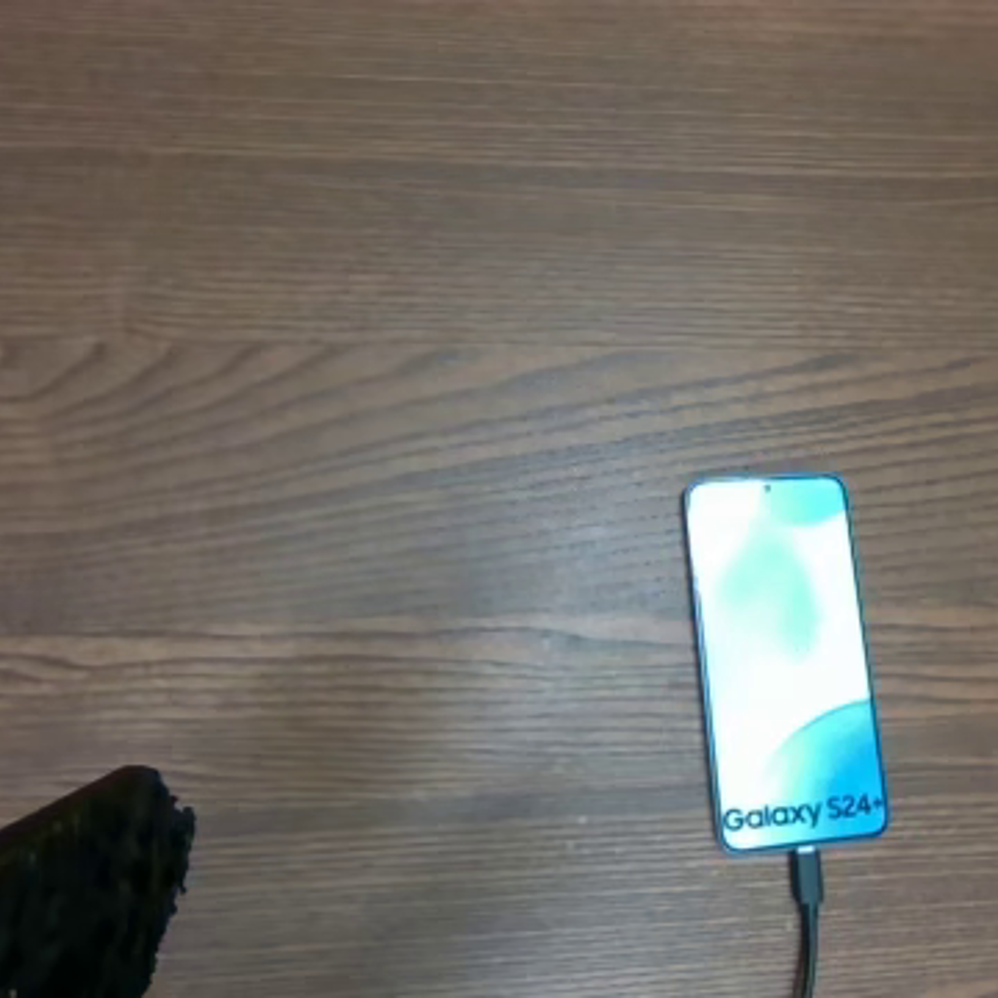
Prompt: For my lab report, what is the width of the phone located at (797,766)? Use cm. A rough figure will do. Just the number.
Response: 7

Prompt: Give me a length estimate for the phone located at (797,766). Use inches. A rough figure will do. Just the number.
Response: 6

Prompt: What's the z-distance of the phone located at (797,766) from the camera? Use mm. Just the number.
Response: 381

